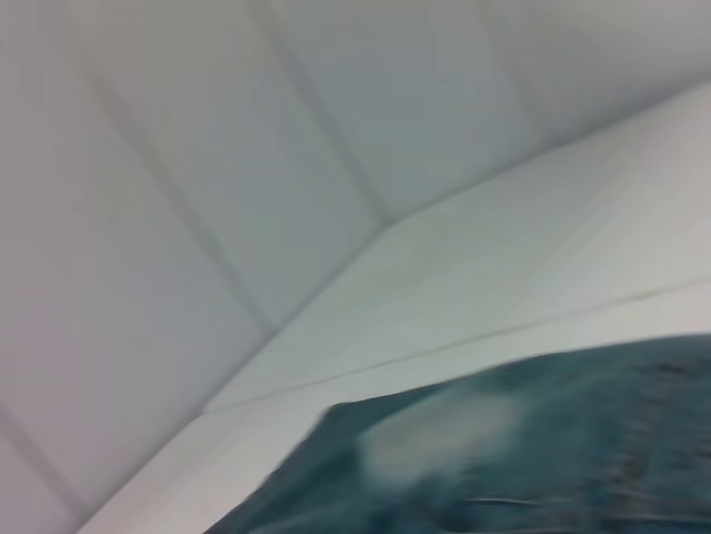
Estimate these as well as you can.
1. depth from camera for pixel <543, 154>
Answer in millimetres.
The depth is 1158 mm.
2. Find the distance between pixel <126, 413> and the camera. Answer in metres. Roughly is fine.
Looks like 0.97 m.
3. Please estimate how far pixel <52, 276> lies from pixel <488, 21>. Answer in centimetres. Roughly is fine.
It's about 77 cm.
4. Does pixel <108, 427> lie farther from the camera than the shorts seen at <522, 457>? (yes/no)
Yes
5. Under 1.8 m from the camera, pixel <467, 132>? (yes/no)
Yes
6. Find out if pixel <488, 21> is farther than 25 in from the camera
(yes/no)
Yes
